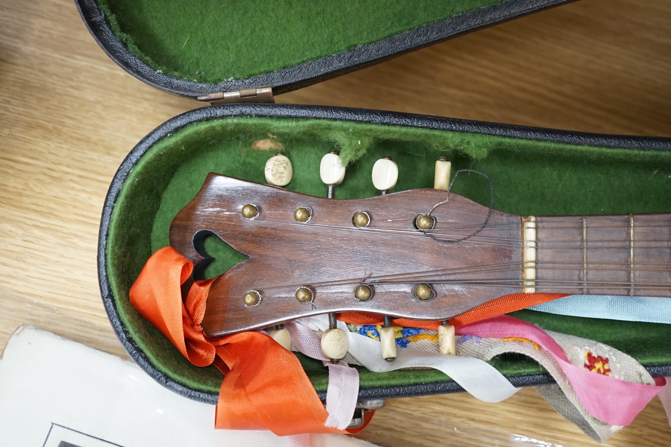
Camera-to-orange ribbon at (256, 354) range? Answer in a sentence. From where the picture was taken, the orange ribbon at (256, 354) is about 26.2 cm away.
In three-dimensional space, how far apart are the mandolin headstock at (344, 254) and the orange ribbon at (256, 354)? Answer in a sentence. The vector from the mandolin headstock at (344, 254) to the orange ribbon at (256, 354) has a length of 5.1 cm.
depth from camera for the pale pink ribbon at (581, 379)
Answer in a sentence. In camera coordinates, the pale pink ribbon at (581, 379) has a depth of 26.1 cm.
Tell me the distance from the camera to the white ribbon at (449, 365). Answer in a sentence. The camera sees the white ribbon at (449, 365) at a depth of 26.1 cm.
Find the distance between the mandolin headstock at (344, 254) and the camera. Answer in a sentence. In this image, the depth of the mandolin headstock at (344, 254) is roughly 25.6 cm.
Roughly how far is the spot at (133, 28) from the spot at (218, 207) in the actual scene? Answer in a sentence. Measured in 3D, the distance from the spot at (133, 28) to the spot at (218, 207) is 8.0 cm.
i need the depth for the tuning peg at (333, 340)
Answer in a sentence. The distance between the lens and the tuning peg at (333, 340) is 26.1 cm.
